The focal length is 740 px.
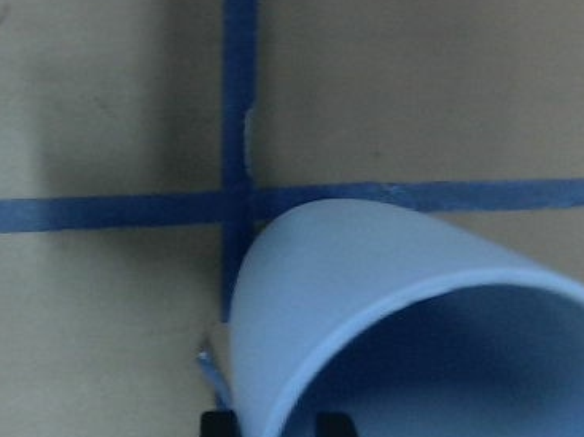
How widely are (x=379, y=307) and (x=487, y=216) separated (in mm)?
120

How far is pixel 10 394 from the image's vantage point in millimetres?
224

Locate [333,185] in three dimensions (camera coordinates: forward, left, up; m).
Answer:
(0.230, -0.013, 0.010)

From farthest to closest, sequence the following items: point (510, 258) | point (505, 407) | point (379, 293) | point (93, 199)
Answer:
1. point (93, 199)
2. point (505, 407)
3. point (510, 258)
4. point (379, 293)

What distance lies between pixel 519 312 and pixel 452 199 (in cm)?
5.6

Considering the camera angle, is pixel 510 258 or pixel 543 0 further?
pixel 543 0

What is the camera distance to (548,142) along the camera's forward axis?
242 mm

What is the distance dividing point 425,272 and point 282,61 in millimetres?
98

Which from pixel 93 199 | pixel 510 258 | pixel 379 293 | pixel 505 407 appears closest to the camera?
pixel 379 293

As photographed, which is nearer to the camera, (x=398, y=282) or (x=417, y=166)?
(x=398, y=282)

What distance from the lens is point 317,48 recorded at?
0.716 ft

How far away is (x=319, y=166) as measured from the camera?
22.7cm

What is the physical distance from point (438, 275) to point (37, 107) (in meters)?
0.126

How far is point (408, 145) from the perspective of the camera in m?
0.232

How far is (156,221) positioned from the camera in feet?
0.722

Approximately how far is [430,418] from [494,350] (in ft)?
0.082

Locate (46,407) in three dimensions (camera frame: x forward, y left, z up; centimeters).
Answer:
(22.7, 7.7, -6.0)

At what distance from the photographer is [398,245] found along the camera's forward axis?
0.528 feet

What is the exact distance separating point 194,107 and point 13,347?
92 millimetres

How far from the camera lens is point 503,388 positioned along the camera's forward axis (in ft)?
0.639

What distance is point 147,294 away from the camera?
225mm

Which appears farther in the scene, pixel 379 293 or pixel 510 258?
pixel 510 258

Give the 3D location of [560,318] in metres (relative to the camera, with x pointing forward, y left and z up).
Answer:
(0.177, -0.061, -0.023)
